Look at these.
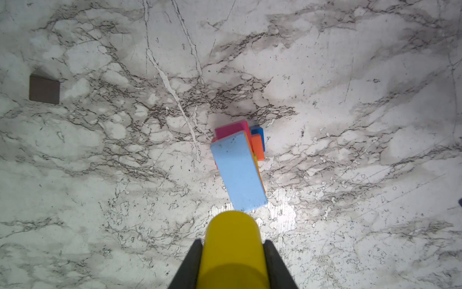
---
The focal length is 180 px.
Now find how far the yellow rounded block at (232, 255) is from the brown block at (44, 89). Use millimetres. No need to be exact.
318
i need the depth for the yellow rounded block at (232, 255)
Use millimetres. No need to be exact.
71
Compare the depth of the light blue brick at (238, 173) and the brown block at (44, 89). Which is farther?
brown block
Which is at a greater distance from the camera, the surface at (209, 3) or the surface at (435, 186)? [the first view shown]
surface at (435, 186)
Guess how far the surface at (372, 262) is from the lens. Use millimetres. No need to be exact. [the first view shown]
300
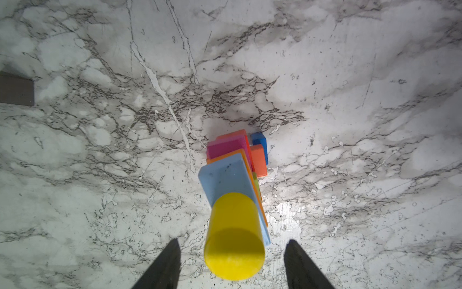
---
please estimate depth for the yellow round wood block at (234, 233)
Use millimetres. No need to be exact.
86
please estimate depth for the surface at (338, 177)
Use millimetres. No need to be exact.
236
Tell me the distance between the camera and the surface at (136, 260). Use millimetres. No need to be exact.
275
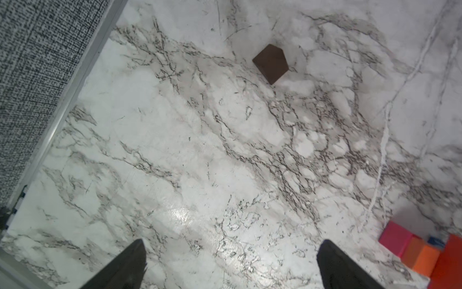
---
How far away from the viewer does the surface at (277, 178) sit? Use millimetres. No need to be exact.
238
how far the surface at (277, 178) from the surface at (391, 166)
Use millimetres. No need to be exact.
140
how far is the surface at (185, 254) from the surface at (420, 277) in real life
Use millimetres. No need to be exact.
306
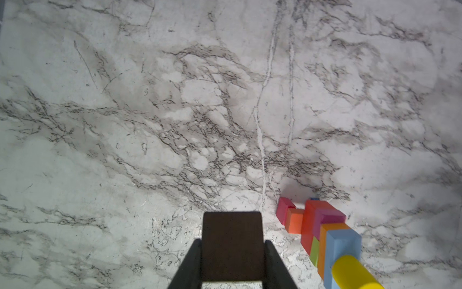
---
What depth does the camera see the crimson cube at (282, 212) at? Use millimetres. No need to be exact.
274
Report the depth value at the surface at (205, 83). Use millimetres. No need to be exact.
264
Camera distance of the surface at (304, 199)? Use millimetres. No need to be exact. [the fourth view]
298
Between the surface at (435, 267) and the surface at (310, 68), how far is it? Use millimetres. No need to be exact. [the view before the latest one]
238
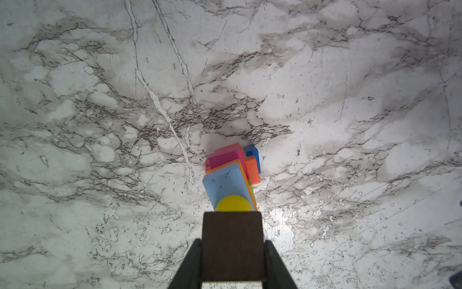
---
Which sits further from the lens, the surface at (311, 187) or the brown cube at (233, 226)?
surface at (311, 187)
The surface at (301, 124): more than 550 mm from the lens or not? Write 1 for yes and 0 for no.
0
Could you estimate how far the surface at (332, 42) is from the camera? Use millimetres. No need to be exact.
232
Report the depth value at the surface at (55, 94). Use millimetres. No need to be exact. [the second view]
221
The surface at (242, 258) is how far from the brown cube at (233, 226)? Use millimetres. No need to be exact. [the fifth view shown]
13
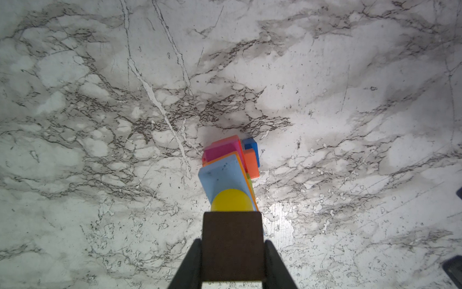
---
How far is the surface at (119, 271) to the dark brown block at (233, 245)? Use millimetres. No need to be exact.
290
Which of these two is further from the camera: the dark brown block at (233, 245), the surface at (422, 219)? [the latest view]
surface at (422, 219)
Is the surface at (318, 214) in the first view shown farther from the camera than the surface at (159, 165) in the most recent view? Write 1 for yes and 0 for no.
1
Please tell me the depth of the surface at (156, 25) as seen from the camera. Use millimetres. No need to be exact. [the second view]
201
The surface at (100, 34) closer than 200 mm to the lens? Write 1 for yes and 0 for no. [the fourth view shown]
0
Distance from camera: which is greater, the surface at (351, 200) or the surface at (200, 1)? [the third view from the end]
surface at (351, 200)
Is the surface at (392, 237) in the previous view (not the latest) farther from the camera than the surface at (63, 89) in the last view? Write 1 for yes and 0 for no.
1
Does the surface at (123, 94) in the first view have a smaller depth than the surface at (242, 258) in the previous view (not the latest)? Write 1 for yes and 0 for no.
0
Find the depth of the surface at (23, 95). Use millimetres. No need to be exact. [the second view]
216
